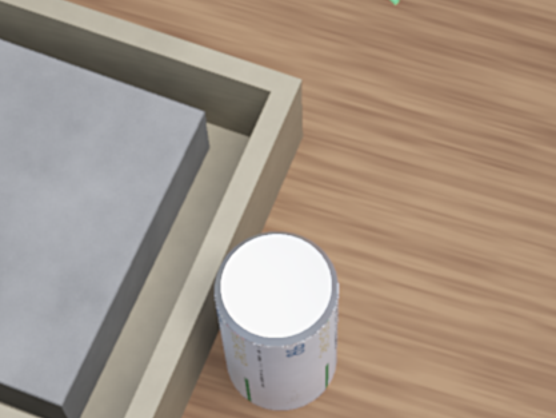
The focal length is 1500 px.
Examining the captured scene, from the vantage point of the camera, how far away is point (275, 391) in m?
0.86

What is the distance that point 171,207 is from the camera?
925 millimetres

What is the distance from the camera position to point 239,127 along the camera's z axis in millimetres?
962

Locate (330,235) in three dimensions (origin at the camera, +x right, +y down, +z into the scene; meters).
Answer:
(0.033, 0.017, 0.942)

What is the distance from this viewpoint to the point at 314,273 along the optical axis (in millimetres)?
800

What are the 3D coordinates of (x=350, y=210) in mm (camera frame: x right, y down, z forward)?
(46, 1, 949)

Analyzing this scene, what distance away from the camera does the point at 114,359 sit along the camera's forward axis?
909 mm

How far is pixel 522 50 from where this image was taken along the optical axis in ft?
3.26

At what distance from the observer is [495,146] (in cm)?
96.5

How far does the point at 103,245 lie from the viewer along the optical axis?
0.89m

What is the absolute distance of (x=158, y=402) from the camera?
822mm
